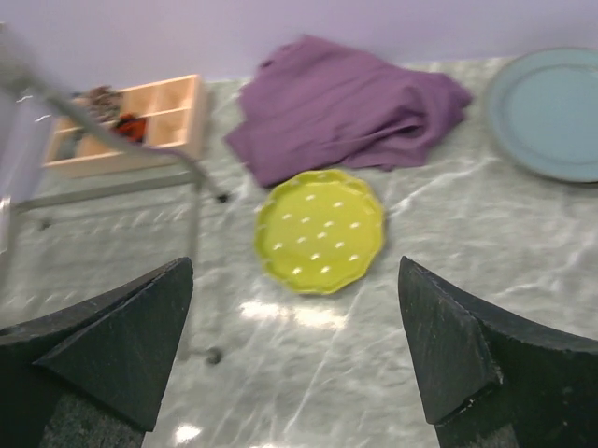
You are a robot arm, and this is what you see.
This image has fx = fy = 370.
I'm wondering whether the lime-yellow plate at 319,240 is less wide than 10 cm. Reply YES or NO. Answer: NO.
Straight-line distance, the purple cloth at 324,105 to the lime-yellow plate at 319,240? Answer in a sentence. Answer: That's roughly 22.7 cm.
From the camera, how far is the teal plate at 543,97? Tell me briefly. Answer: 53.4 cm.
